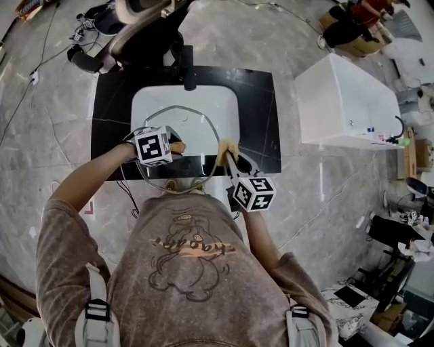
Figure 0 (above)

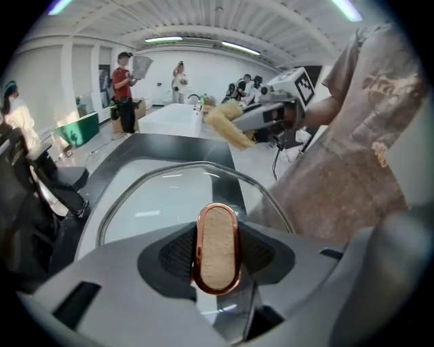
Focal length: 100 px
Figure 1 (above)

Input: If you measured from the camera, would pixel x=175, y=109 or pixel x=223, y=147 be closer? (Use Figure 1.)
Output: pixel x=223, y=147
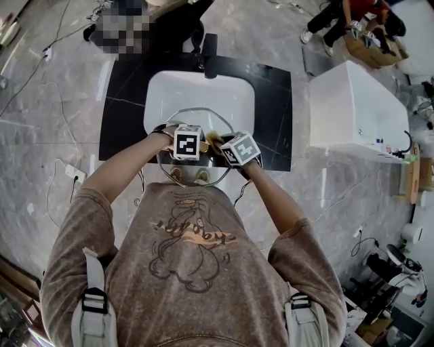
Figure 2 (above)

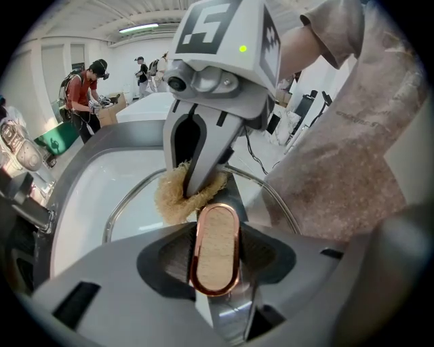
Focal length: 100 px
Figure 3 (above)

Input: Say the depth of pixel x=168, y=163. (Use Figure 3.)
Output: approx. 0.12 m
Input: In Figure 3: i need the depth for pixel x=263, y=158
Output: approx. 1.79 m
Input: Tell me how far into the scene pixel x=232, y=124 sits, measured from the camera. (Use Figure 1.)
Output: approx. 0.15 m
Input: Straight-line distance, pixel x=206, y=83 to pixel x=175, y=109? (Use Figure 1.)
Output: approx. 2.66 m
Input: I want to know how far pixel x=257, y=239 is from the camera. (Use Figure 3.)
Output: approx. 0.06 m
